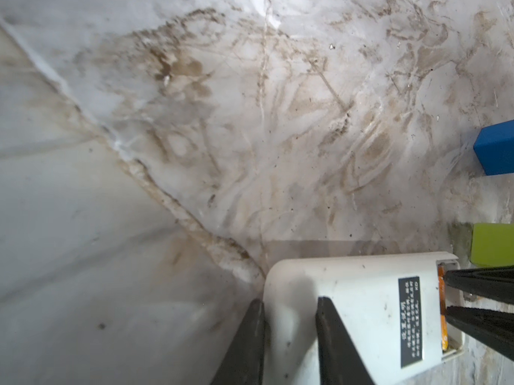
Tell me the distance from the camera to the blue cube @ [506, 146].
Answer: 19.5 cm
How far must the arm move sideways so the gripper is aligned with the black sticker @ [411, 329]?
Answer: right 5.9 cm
Left or right of the claw is the green cube @ [504, 243]?
Answer: right
Shift the hand to face the blue cube @ [506, 146]: how much over and up or down?
Answer: right 16.9 cm, up 1.6 cm
Ignoring left-right and up-down, how far ahead of the fingers along the approach axis is the green cube @ [504, 243]?
Answer: 7.4 cm
